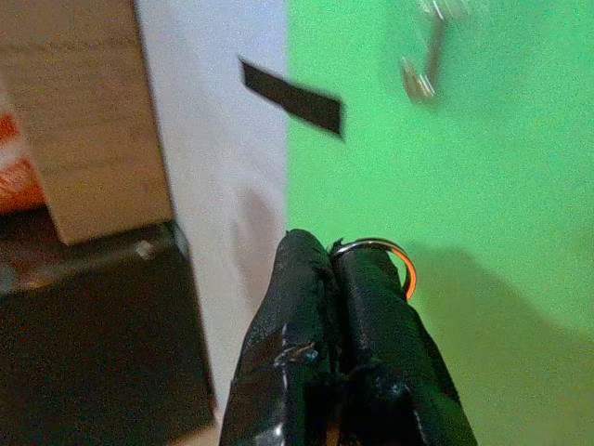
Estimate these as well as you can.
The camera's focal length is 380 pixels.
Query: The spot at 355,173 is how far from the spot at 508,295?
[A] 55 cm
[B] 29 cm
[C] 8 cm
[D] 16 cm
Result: [C]
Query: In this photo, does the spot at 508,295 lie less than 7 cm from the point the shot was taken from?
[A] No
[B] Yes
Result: [A]
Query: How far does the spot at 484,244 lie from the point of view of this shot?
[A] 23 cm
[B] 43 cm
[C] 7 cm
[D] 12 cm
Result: [D]
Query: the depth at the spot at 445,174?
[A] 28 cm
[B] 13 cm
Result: [B]
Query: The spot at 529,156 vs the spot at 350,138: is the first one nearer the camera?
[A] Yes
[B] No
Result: [A]
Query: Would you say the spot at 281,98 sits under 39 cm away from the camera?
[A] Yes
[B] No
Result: [A]
